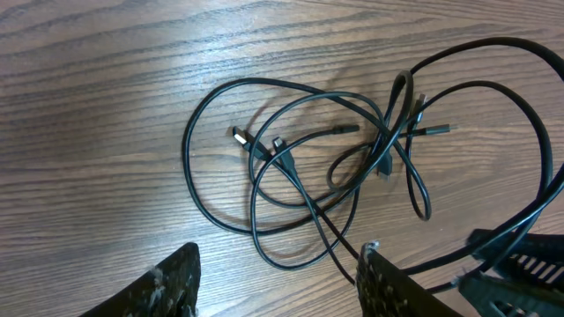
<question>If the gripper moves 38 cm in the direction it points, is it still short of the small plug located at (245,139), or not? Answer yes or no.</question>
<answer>No</answer>
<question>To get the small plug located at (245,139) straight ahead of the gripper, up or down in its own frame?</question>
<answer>Down</answer>
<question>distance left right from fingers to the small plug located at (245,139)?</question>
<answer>Left by 3.2 cm</answer>
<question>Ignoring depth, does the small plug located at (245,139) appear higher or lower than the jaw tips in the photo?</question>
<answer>Higher</answer>
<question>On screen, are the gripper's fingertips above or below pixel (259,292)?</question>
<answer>Above</answer>
